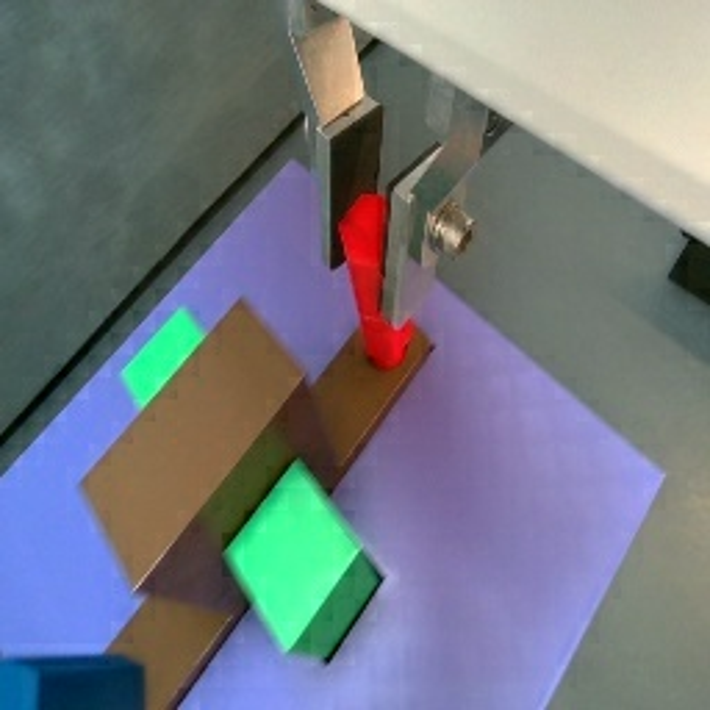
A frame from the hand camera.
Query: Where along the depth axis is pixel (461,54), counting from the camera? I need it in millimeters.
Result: Looks like 70 mm.
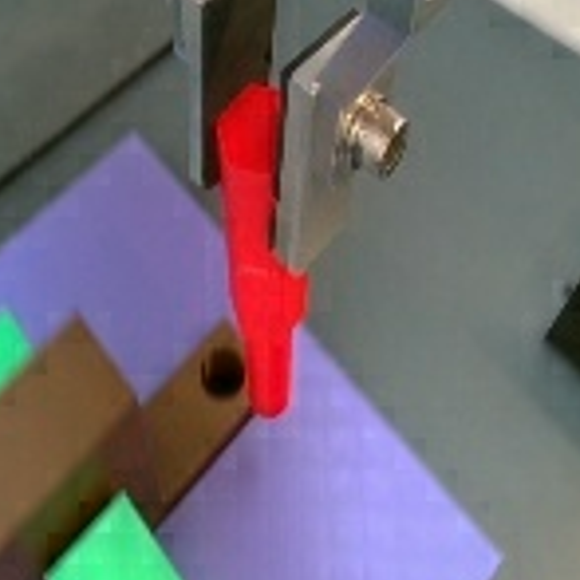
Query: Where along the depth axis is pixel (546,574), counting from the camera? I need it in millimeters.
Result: Looks like 296 mm.
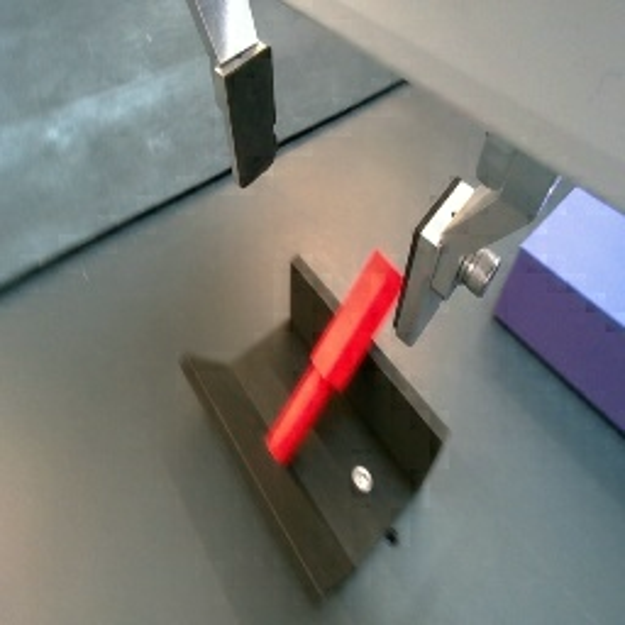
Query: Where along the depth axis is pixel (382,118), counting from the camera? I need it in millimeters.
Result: Looks like 430 mm.
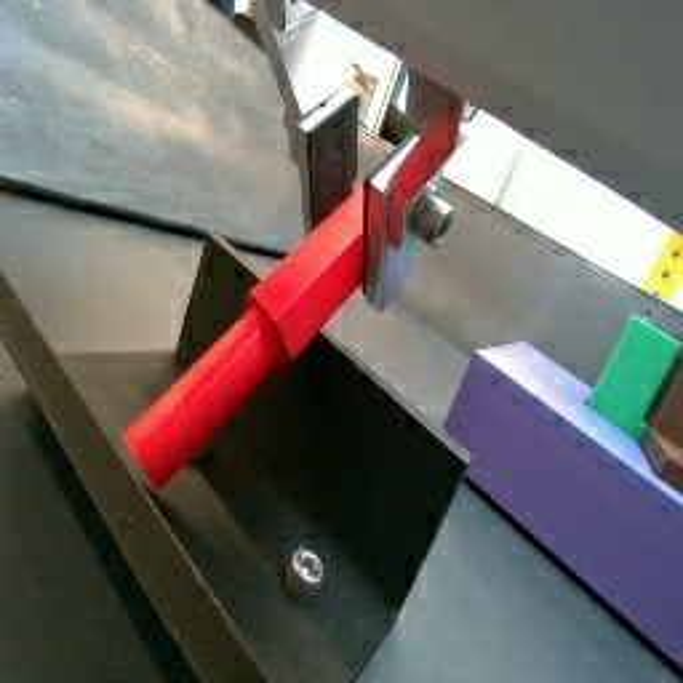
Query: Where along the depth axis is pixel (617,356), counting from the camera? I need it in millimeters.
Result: Looks like 283 mm.
